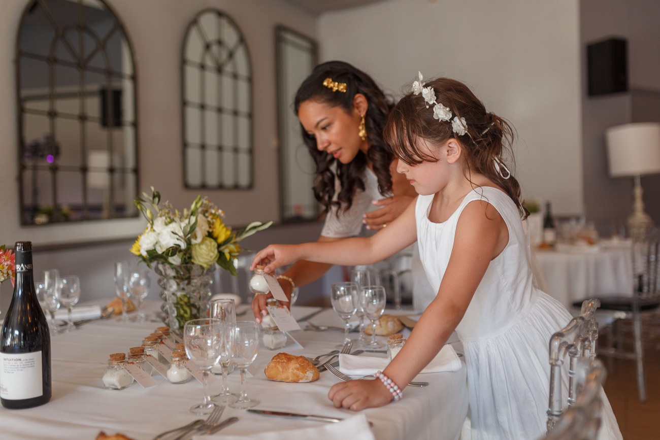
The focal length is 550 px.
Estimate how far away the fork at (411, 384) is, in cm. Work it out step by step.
Edges: (322, 365), (428, 384)
Real size ≈ 23.7 cm
Apparent size = √((428 - 322)² + (384 - 365)²) = 108 px
Distance = focal length · real size / apparent size = 550 · 23.7 / 108 = 120.7 cm
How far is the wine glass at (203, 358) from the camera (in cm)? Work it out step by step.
Edges: (202, 318), (201, 415)
Real size ≈ 18.0 cm
Apparent size = √((202 - 201)² + (415 - 318)²) = 97 px
Distance = focal length · real size / apparent size = 550 · 18.0 / 97 = 102.1 cm
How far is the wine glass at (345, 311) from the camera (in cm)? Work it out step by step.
Edges: (343, 281), (343, 345)
Real size ≈ 16.8 cm
Apparent size = 345 - 281 = 64 px
Distance = focal length · real size / apparent size = 550 · 16.8 / 64 = 144.4 cm
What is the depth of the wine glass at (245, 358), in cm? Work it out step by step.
Edges: (244, 321), (244, 408)
Real size ≈ 16.8 cm
Apparent size = 408 - 321 = 87 px
Distance = focal length · real size / apparent size = 550 · 16.8 / 87 = 106.2 cm
